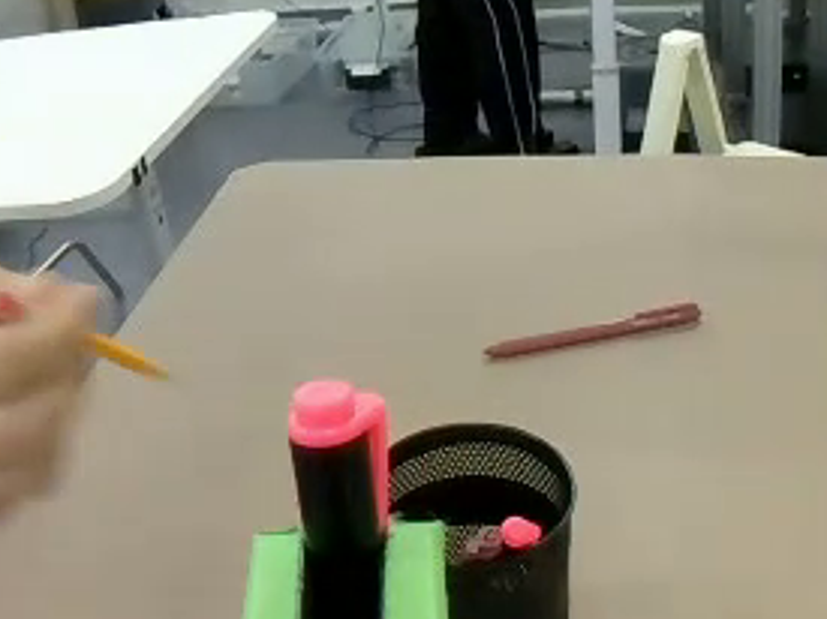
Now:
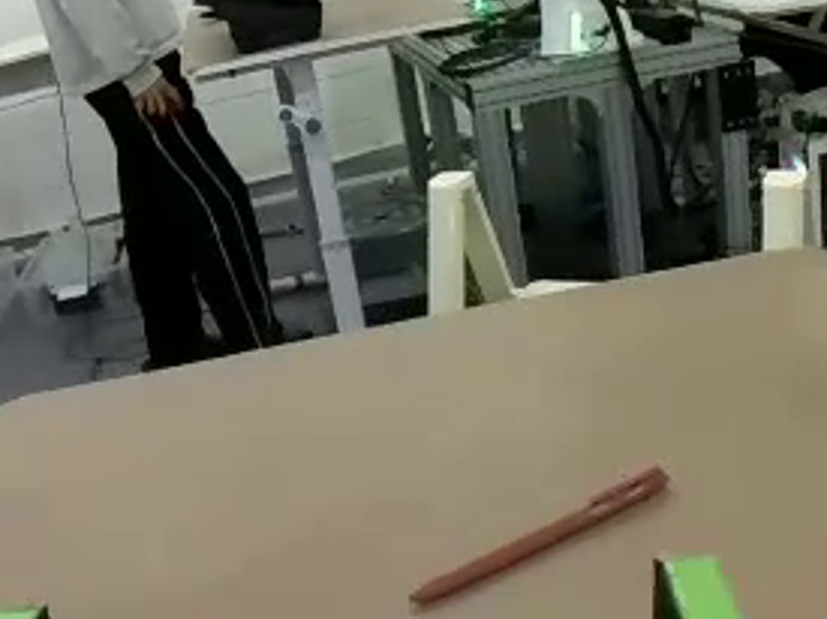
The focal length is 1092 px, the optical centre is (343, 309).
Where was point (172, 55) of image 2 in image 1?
out of view
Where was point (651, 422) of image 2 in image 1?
[715, 272]
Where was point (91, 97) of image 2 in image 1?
out of view
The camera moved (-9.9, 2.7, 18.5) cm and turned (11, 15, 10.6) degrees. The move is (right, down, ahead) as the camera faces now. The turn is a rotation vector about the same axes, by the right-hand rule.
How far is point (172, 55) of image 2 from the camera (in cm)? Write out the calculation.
Same point in image 1: out of view, so can't triangulate
Depth: about 233.4 cm
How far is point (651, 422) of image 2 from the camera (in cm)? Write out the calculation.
Same point in image 1: (715, 272)
Lens distortion: too large to triangulate
Depth: about 56.4 cm
